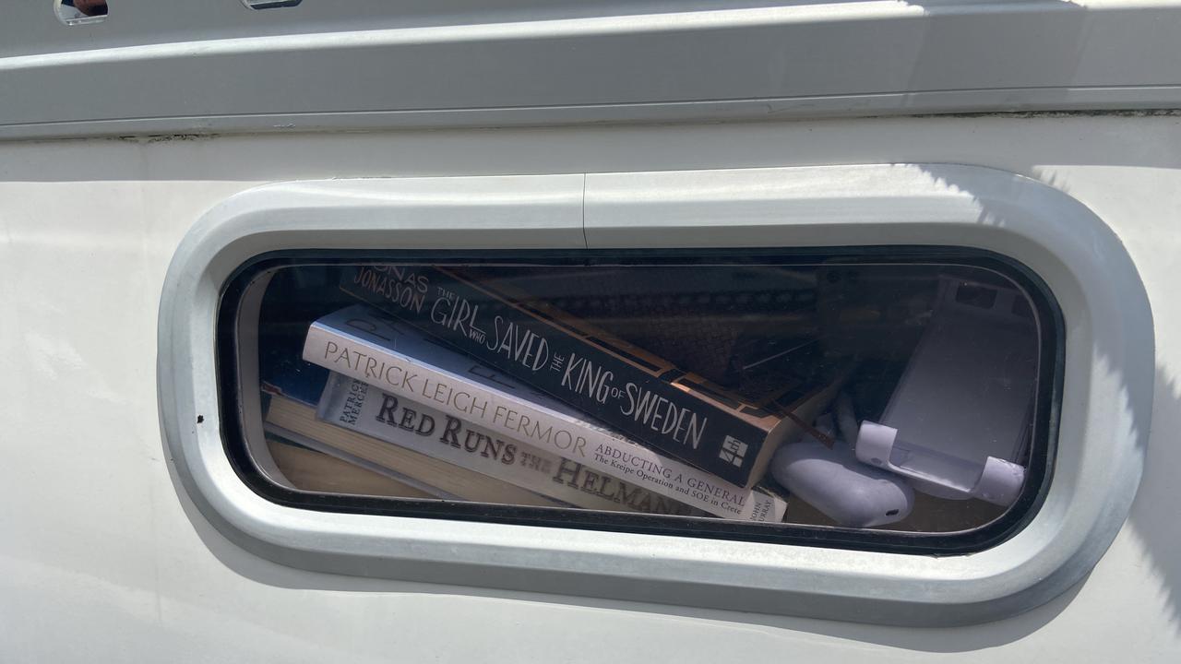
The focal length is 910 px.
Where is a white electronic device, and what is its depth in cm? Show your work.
Pixel: (962, 399)
Edge pixels: (932, 494), (998, 289)
Size in pixels = sqrt((998 - 932)^2 + (494 - 289)^2) = 215 px
Physical size ≈ 8.2 cm
Depth = focal length * physical size / size in pixels = 910 * 8.2 / 215 = 34.7 cm
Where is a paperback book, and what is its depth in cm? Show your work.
Pixel: (590, 371)
Edge pixels: (349, 268), (777, 445)
Size in pixels = sqrt((777 - 349)^2 + (445 - 268)^2) = 463 px
Physical size ≈ 19.2 cm
Depth = focal length * physical size / size in pixels = 910 * 19.2 / 463 = 37.7 cm
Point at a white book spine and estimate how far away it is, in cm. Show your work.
Pixel: (534, 425)
Edge pixels: (307, 340), (782, 517)
Size in pixels = sqrt((782 - 307)^2 + (517 - 340)^2) = 507 px
Physical size ≈ 21.3 cm
Depth = focal length * physical size / size in pixels = 910 * 21.3 / 507 = 38.2 cm
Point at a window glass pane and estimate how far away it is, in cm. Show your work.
Pixel: (649, 390)
Edge pixels: (235, 378), (1044, 402)
Size in pixels = sqrt((1044 - 235)^2 + (402 - 378)^2) = 809 px
Physical size ≈ 32.9 cm
Depth = focal length * physical size / size in pixels = 910 * 32.9 / 809 = 37.0 cm
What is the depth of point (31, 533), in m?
0.423
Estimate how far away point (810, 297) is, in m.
0.348
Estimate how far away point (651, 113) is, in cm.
33.2
